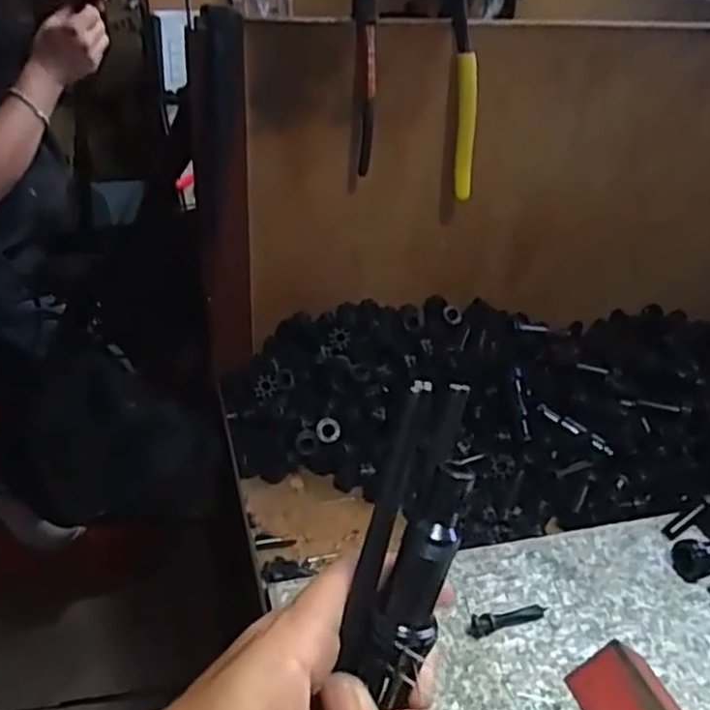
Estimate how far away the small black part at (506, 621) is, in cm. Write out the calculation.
Endpoints: (466, 628), (545, 614)
Actual size ≈ 4.6 cm
Apparent size = √((545 − 466)² + (628 − 614)²) = 80 px
Focal length ≈ 720 px
Distance = focal length × actual size / apparent size = 720 × 4.6 / 80 = 41.4 cm
